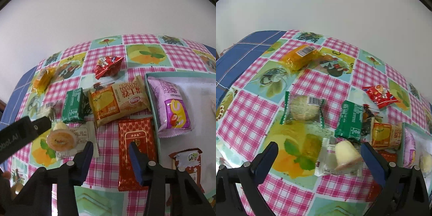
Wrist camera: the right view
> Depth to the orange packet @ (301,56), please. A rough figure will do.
Close to 21 cm.
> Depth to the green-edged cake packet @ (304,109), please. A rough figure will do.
Close to 17 cm.
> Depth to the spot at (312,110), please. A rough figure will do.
Close to 17 cm.
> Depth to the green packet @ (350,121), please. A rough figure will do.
Close to 17 cm.
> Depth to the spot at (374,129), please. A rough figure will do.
Close to 17 cm.
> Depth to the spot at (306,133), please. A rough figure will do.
Close to 17 cm.
